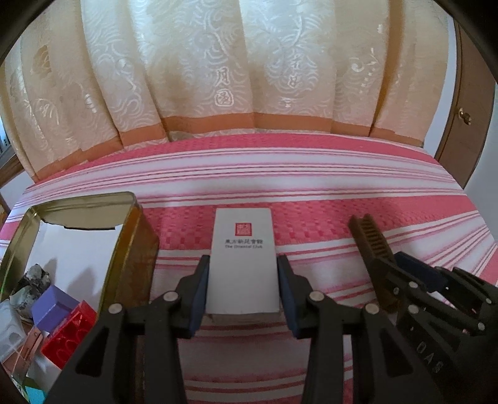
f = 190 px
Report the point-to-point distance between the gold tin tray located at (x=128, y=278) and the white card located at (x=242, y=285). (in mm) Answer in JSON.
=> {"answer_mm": 71}
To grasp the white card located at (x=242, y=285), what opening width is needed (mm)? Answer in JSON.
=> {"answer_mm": 40}
